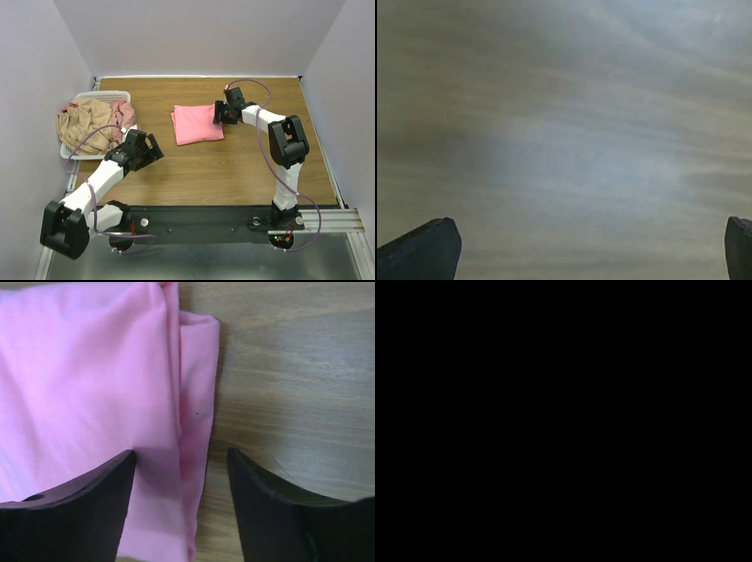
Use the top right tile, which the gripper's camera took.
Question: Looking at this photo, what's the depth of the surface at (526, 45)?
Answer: Approximately 19.4 centimetres.

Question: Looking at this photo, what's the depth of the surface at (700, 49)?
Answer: Approximately 21.7 centimetres.

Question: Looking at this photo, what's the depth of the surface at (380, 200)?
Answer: Approximately 19.5 centimetres.

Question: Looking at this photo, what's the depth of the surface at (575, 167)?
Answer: Approximately 21.5 centimetres.

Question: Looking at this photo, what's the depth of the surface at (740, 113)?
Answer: Approximately 23.3 centimetres.

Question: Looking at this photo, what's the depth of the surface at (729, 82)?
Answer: Approximately 22.6 centimetres.

